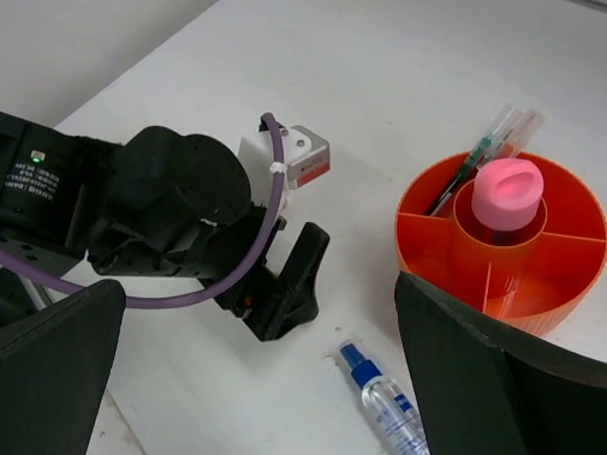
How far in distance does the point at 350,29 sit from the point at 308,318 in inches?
16.67

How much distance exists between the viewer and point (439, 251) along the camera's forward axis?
1.321 feet

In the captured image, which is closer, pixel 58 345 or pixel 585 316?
pixel 58 345

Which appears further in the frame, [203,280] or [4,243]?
[203,280]

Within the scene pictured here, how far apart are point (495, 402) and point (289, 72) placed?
0.600 metres

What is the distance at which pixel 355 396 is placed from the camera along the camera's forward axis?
16.15 inches

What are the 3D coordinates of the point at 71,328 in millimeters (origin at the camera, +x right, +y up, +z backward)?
(-55, -24, -109)

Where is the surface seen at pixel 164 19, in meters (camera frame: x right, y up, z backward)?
(-0.225, 0.336, -0.749)

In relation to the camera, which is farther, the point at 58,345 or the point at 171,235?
the point at 171,235

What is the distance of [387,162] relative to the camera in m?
0.526

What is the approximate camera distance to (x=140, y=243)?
279 mm

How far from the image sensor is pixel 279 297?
0.360 metres

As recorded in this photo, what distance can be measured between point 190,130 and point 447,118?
319 millimetres

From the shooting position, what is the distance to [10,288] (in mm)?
537

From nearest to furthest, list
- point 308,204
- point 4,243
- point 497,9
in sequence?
1. point 4,243
2. point 308,204
3. point 497,9

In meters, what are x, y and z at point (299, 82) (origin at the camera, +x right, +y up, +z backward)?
(-0.005, 0.190, -0.619)

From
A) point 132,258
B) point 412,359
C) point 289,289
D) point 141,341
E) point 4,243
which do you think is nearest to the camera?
point 412,359

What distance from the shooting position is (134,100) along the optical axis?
2.213ft

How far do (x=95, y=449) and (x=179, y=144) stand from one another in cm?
33.9

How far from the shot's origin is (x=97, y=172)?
26.1cm

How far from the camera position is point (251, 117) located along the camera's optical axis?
60.5cm

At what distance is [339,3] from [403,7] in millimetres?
94

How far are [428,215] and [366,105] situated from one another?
214 mm
